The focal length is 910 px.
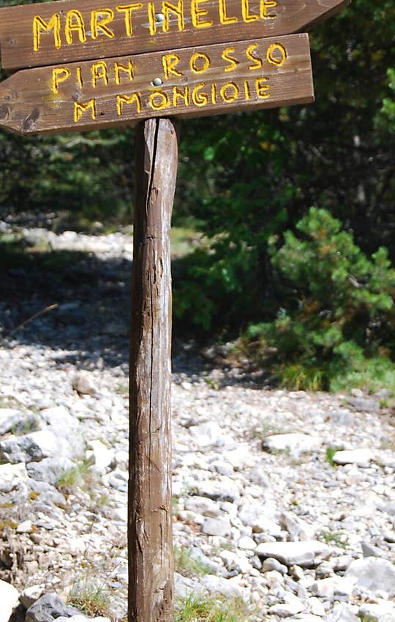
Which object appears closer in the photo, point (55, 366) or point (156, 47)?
point (156, 47)

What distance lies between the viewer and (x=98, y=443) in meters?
6.31

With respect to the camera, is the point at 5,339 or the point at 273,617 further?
the point at 5,339

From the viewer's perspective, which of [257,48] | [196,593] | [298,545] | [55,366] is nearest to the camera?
[257,48]

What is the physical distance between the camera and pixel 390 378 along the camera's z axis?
8.00 m

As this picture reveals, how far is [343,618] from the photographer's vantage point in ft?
15.5

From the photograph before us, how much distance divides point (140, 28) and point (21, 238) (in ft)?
26.0

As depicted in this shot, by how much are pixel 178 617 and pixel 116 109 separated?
234cm

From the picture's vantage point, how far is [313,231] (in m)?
8.16

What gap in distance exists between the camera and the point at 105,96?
3.75 metres

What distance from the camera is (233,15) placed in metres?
3.71

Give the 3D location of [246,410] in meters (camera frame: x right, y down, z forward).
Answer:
(0.41, 0.84, 7.63)

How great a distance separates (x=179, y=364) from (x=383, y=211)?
2.62m

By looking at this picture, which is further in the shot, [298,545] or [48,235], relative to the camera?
[48,235]

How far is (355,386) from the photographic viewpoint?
8.04 m

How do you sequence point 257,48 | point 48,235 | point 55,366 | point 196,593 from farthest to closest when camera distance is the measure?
1. point 48,235
2. point 55,366
3. point 196,593
4. point 257,48

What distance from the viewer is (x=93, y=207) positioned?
13363mm

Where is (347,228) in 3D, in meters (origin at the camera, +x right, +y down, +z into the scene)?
(1.48, -0.81, 9.03)

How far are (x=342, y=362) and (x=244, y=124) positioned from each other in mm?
2590

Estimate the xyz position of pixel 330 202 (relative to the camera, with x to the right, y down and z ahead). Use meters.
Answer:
(1.37, -1.11, 9.38)

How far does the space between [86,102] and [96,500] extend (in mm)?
2600

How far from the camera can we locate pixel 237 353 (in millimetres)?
8975

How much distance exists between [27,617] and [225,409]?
12.2 feet
